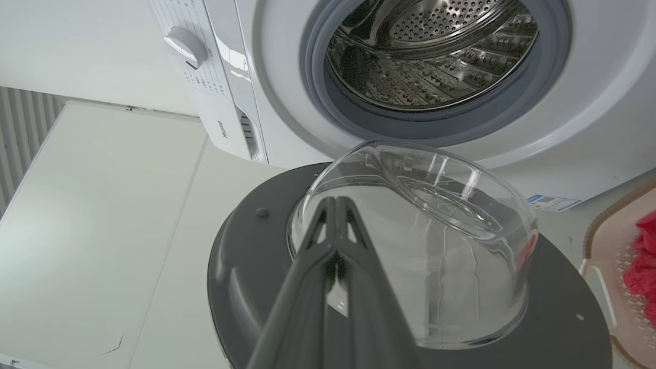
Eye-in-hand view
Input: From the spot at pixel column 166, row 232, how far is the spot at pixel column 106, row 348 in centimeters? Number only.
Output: 36.6
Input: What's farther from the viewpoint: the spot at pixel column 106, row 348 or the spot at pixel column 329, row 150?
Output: spot at pixel column 106, row 348
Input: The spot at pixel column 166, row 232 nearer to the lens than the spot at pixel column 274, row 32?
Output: No.
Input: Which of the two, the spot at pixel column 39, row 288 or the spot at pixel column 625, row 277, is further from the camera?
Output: spot at pixel column 39, row 288
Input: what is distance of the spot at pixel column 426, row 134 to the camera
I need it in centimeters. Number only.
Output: 54.0
